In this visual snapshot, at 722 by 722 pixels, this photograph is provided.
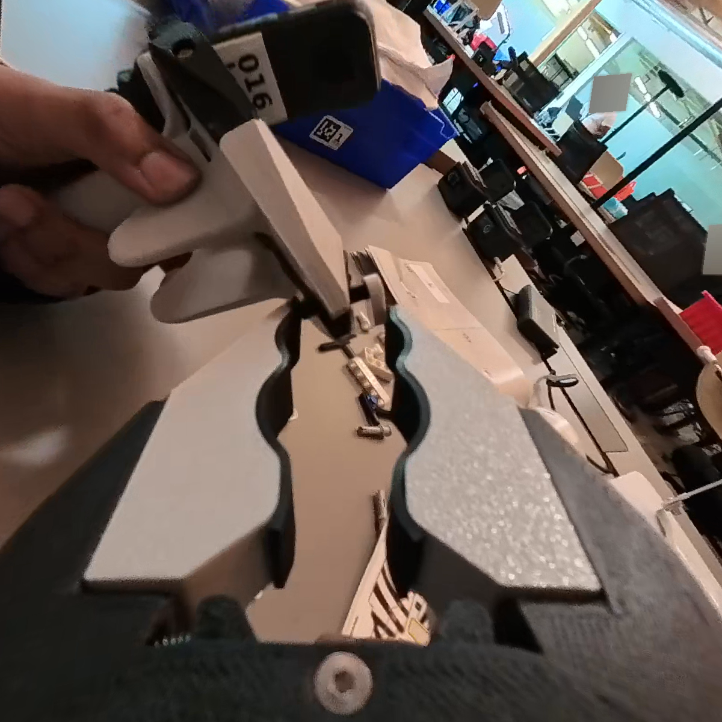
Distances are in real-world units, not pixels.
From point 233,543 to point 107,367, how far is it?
0.17 meters

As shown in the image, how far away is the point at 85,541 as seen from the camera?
6.8 centimetres

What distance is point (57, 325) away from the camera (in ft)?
0.67

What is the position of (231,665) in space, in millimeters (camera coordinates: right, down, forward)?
(-14, 32, 52)

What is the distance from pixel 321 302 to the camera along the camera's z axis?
0.13 m

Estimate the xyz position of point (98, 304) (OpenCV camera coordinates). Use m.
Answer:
(-0.125, -0.028, 0.224)

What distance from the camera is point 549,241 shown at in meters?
2.10

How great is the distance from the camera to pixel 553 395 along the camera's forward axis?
576 mm

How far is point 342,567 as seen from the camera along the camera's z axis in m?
0.23

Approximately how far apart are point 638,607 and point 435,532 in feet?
0.09

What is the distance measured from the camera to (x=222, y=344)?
265mm

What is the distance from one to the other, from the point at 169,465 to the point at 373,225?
0.46m

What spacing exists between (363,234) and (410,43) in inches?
8.47

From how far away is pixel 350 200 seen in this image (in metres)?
0.51

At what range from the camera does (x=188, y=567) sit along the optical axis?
6.5cm

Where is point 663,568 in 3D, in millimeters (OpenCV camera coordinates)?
(40, 28, 68)
